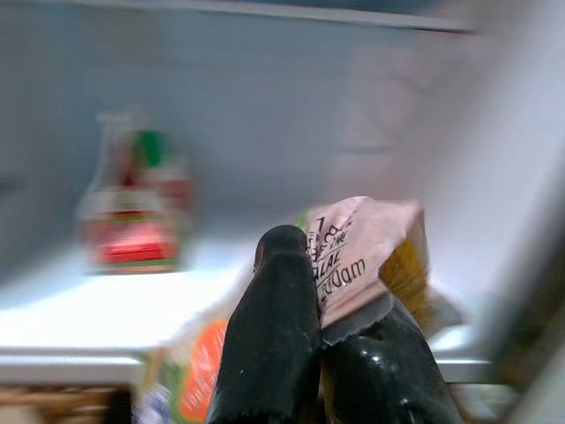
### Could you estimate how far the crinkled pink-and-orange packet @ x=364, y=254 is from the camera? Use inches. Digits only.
2.7

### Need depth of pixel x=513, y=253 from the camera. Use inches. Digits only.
8.8

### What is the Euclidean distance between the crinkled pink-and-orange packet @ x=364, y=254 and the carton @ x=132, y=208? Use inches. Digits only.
9.2

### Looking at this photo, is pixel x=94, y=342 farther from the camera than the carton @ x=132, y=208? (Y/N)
N.

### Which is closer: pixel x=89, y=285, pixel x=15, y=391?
pixel x=15, y=391

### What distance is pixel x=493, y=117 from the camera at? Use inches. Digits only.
9.7

